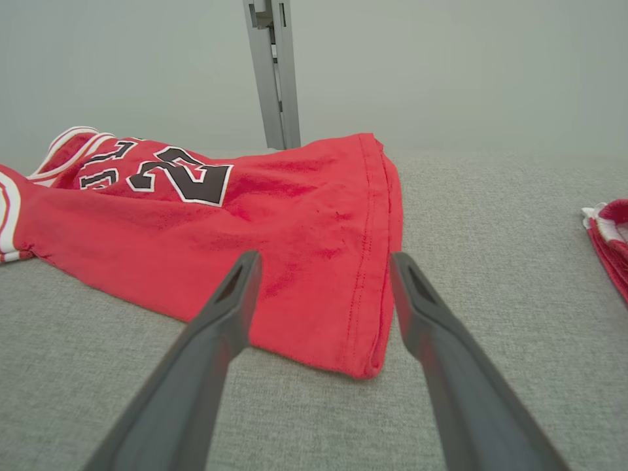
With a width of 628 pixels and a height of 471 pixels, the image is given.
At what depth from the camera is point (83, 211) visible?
0.248 m

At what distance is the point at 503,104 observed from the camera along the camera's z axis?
0.601 metres

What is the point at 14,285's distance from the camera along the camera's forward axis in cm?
22.2

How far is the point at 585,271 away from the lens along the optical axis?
0.210 meters

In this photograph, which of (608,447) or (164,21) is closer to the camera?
(608,447)

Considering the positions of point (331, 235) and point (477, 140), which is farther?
point (477, 140)

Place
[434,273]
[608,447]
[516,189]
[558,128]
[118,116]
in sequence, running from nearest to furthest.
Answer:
[608,447] < [434,273] < [516,189] < [558,128] < [118,116]

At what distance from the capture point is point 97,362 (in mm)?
175

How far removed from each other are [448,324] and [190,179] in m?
0.233

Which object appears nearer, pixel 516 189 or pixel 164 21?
pixel 516 189

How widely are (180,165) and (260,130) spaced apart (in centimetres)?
45.8

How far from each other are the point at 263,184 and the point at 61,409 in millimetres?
194

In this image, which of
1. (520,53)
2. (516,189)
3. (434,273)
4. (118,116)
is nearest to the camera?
(434,273)

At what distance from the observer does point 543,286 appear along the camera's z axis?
201 mm

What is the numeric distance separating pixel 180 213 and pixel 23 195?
163mm

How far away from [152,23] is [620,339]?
2.517 feet

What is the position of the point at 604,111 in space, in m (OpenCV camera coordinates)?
(0.545, -0.233, 0.585)

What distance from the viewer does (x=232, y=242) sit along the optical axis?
0.717 ft

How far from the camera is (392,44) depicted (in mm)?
561

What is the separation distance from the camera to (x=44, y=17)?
0.591 meters

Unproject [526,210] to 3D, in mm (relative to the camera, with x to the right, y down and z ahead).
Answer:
(176, -21, 266)

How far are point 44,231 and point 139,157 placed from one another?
0.304 ft

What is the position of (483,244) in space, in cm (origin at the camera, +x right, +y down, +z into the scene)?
(12.3, 0.7, 23.3)
